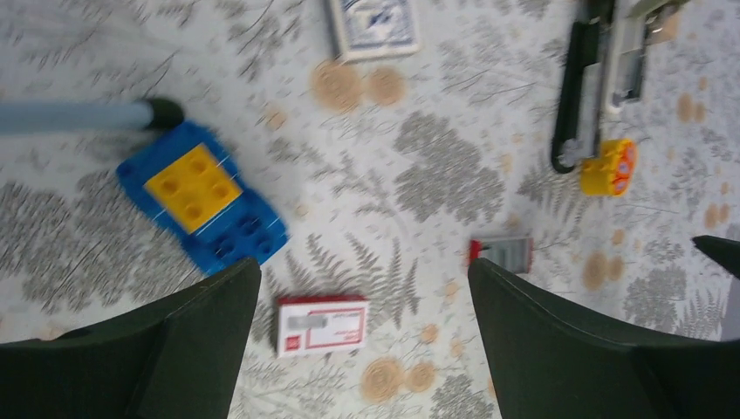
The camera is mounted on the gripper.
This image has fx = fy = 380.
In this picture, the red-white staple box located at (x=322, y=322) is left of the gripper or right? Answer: Left
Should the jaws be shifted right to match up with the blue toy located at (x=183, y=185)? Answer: No
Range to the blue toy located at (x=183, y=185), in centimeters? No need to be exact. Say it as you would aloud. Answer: Eighteen centimetres
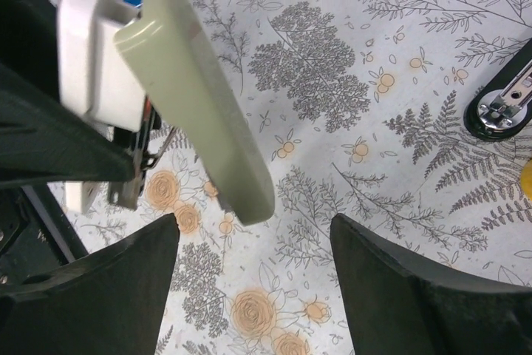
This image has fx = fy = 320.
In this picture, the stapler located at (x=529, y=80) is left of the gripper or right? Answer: Right
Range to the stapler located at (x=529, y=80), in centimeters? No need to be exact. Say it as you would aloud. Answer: Twenty centimetres
